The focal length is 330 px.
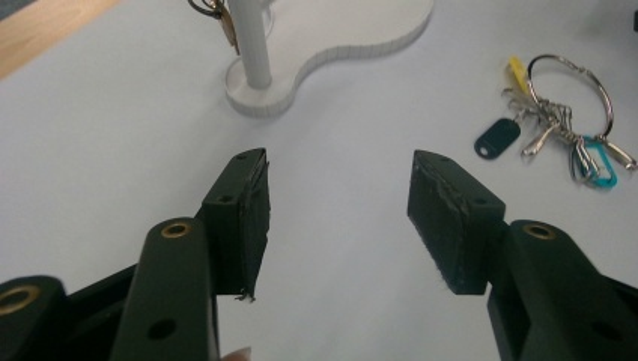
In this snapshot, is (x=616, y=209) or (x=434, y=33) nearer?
(x=616, y=209)

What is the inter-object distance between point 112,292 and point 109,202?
0.662 ft

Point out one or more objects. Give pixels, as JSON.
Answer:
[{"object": "small keyring", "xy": [218, 17]}]

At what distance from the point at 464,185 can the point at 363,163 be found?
17.4cm

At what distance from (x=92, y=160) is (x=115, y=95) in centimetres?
6.0

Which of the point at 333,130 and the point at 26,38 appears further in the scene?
the point at 26,38

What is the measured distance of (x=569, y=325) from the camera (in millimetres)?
50

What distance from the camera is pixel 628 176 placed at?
266 mm

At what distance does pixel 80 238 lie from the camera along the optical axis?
8.95 inches

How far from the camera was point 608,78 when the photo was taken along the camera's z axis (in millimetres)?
302

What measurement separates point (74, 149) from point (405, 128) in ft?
0.864

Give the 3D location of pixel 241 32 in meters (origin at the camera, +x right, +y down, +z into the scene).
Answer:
(-0.052, -0.099, 0.216)

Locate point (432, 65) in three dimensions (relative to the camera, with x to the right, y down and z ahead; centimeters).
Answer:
(10.4, -10.6, 29.7)

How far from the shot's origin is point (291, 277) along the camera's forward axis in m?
0.225

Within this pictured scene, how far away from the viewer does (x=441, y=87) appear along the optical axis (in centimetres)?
28.9

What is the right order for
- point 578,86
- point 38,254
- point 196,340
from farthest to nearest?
point 578,86 → point 38,254 → point 196,340

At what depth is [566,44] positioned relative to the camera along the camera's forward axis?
315 millimetres

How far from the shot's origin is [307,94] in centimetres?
28.0
